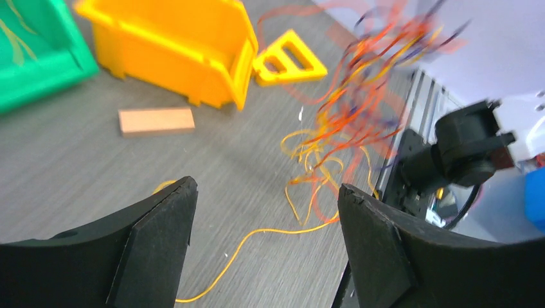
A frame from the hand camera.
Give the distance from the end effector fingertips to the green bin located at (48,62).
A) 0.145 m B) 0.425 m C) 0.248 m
C) 0.248 m
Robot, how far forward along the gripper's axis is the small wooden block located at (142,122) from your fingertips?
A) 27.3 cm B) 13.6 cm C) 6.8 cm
B) 13.6 cm
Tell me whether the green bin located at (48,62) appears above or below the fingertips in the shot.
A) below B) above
B) above
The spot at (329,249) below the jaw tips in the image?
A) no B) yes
B) yes
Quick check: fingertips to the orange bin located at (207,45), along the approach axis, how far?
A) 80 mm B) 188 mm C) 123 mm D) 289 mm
D) 289 mm
